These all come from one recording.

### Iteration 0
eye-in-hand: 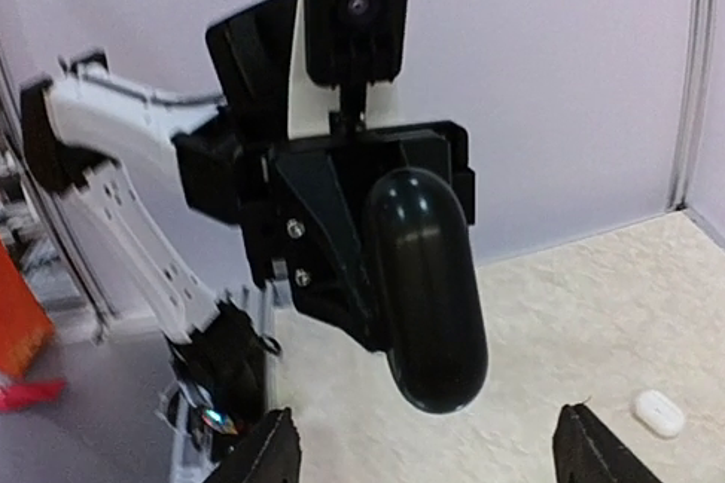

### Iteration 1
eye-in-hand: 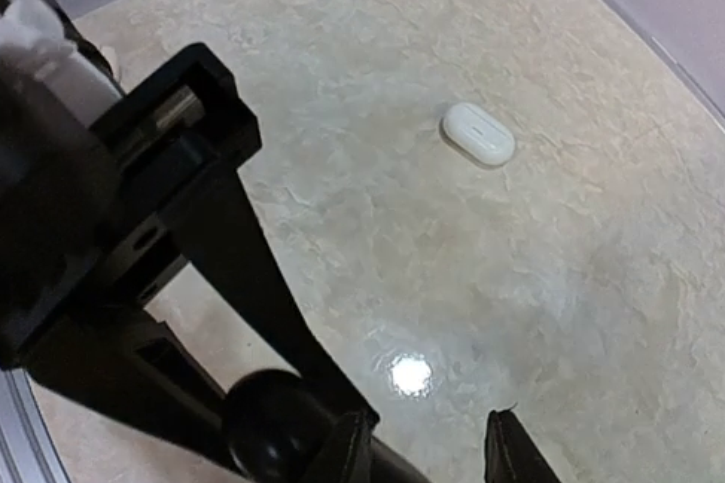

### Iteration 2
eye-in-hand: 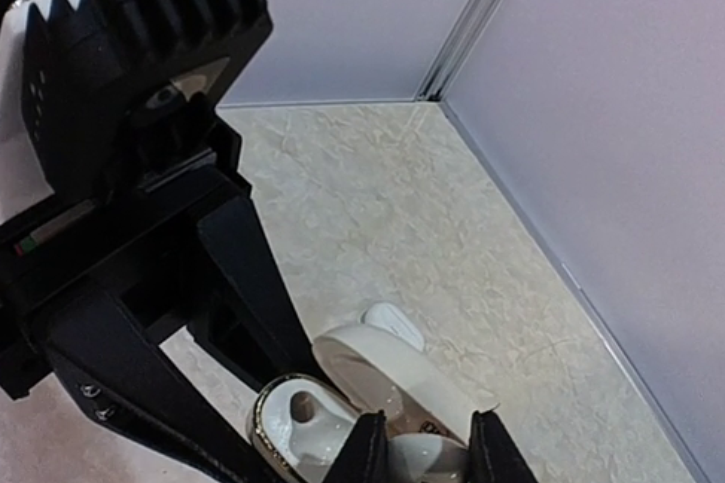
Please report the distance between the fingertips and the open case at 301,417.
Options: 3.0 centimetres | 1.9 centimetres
3.0 centimetres
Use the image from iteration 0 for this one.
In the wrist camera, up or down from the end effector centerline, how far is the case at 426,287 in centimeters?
Up: 1.2 centimetres
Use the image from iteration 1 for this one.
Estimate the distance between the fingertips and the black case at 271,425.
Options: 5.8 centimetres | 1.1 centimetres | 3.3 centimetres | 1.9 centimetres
3.3 centimetres
